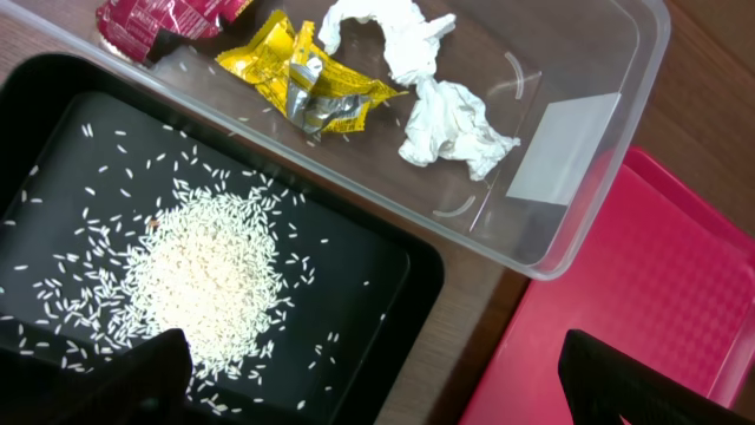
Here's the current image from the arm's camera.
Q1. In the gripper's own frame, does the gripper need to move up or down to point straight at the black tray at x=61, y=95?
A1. Up.

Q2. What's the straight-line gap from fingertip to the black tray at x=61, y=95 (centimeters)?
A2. 24.5 centimeters.

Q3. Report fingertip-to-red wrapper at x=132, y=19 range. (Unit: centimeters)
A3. 23.2 centimeters.

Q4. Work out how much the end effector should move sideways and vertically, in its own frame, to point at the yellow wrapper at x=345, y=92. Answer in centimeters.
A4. Left 2.1 centimeters, up 3.4 centimeters.

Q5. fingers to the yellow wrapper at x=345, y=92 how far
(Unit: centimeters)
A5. 18.9 centimeters.

